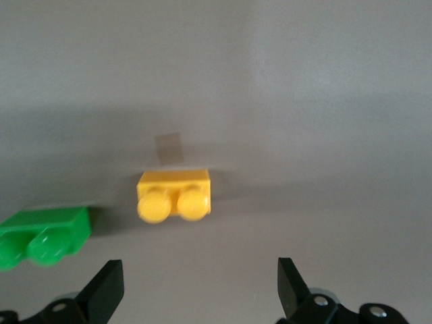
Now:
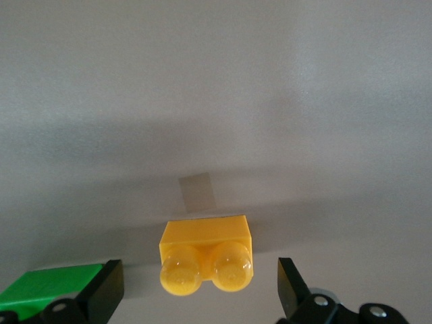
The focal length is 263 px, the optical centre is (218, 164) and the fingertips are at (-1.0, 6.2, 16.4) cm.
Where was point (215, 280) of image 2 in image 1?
[181, 211]
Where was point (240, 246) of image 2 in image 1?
[201, 187]
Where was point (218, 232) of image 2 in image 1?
[184, 178]
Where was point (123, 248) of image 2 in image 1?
[105, 192]
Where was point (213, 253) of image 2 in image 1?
[180, 192]
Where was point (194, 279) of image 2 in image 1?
[164, 209]
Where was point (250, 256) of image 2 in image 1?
[208, 195]
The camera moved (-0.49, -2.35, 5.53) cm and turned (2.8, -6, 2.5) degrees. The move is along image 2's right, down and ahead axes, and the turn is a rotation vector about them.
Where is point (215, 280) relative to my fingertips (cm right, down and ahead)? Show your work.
Match in image 1: (181, 211)
Lens distortion: small
Without the rotation = (181, 211) rotated by (-2.8, 6, -2.5) degrees = (211, 225)
Disparity in y = 225 - 280 = -55 px
Pixels from centre = 225 - 164 = 61 px
Depth = (focal length × move down - pixels from centre × move ahead) / disparity = (263 × (-2.35) - 61 × 5.53) / (-55) = (-618.05 - 337.33) / (-55) = -955.38 / (-55) = 17.4 cm
Right of the camera = (x - centre x) × depth / focal length = (215 - 218) × 17.4 / 263 = -0.2 cm
Down from the camera = (y - centre y) × depth / focal length = (280 - 164) × 17.4 / 263 = 7.7 cm
From the fingertips = (right, down, depth) - fingertips = (-0.2, 7.7, 17.4) - (-1.0, 6.2, 16.4) = (0.8, 1.5, 1.0) cm
Would the fingertips close on that exact spot? maybe
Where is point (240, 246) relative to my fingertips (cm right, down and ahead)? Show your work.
Match in image 1: (201, 187)
Lens distortion: small
Without the rotation = (201, 187) rotated by (-2.8, 6, -2.5) degrees = (230, 200)
Disparity in y = 200 - 246 = -46 px
Pixels from centre = 200 - 164 = 36 px
Depth = (focal length × move down - pixels from centre × move ahead) / disparity = (263 × (-2.35) - 36 × 5.53) / (-46) = (-618.05 - 199.08) / (-46) = -817.13 / (-46) = 17.8 cm
Right of the camera = (x - centre x) × depth / focal length = (240 - 218) × 17.8 / 263 = 1.5 cm
Down from the camera = (y - centre y) × depth / focal length = (246 - 164) × 17.8 / 263 = 5.5 cm
From the fingertips = (right, down, depth) - fingertips = (1.5, 5.5, 17.8) - (-1.0, 6.2, 16.4) = (2.5, -0.7, 1.4) cm
Would the fingertips close on that exact spot? maybe
